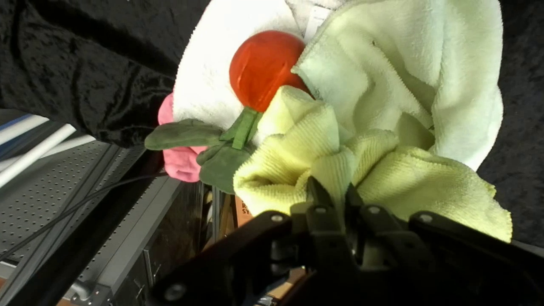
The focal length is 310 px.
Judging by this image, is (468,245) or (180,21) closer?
(468,245)

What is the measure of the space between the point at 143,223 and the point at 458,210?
1051 millimetres

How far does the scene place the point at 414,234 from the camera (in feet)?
0.339

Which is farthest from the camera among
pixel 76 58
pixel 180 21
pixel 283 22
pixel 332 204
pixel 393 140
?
pixel 76 58

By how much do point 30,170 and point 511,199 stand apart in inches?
52.77

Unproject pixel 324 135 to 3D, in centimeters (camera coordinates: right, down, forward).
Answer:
(2.7, -1.0, 16.5)

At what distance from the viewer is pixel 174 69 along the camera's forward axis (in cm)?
36.2

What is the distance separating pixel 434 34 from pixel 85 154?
1.302 meters

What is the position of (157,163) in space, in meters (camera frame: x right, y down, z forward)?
(-0.132, 0.011, 0.353)

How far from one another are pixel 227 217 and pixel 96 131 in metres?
1.266

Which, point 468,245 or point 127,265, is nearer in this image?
point 468,245

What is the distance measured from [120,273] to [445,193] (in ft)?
3.170

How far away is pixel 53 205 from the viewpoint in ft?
3.302

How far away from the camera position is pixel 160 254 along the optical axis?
119.6 cm

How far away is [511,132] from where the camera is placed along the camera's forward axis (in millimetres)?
320

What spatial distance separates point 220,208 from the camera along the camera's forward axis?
1662 millimetres

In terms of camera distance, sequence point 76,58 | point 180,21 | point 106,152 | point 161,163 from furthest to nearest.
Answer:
point 106,152, point 76,58, point 161,163, point 180,21

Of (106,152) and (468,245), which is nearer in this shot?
(468,245)

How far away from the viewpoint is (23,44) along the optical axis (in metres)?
0.394

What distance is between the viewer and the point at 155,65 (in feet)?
1.188

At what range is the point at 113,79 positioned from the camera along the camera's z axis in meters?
0.395

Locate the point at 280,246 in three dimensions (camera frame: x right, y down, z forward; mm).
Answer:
(3, 35, 118)

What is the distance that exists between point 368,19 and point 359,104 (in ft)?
0.218
